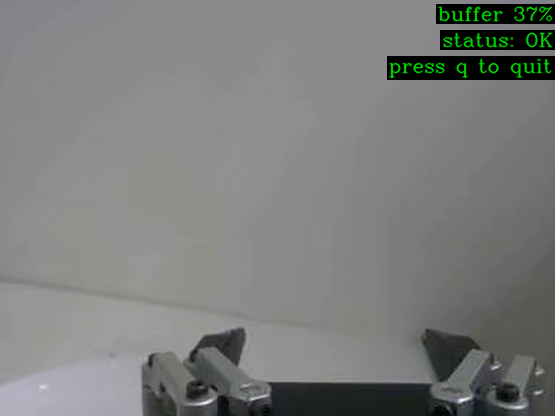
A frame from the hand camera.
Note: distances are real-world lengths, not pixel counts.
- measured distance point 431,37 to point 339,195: 22.3 cm
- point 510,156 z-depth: 57.4 cm
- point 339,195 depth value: 61.4 cm
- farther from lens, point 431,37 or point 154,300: point 154,300
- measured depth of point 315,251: 63.3 cm
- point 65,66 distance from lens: 63.4 cm
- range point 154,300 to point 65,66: 33.2 cm
